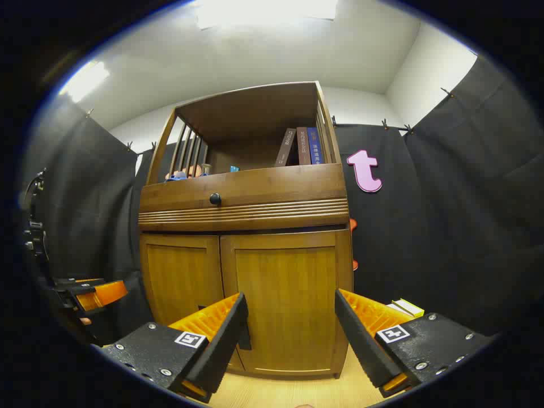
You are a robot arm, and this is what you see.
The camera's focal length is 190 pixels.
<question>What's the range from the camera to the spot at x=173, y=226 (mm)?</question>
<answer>415 mm</answer>
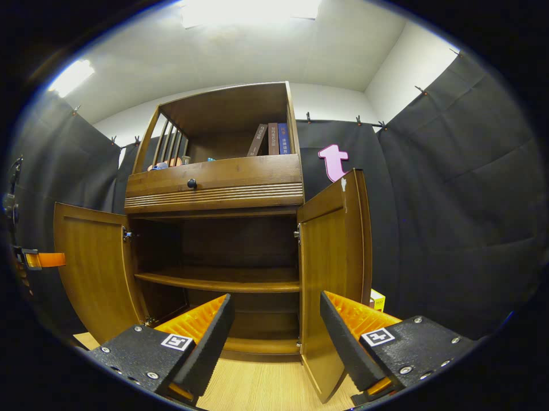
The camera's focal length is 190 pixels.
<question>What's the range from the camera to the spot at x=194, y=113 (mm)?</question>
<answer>796 mm</answer>
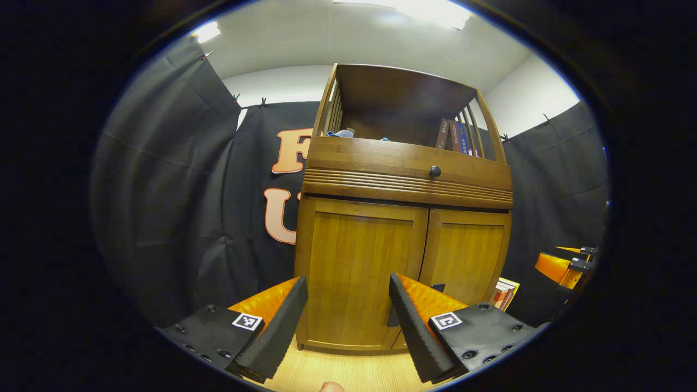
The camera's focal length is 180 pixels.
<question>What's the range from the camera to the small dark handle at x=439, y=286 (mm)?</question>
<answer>315 mm</answer>
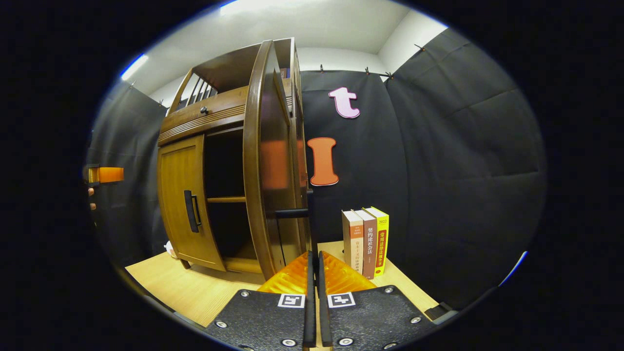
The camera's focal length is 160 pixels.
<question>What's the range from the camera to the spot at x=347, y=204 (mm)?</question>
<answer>977 mm</answer>
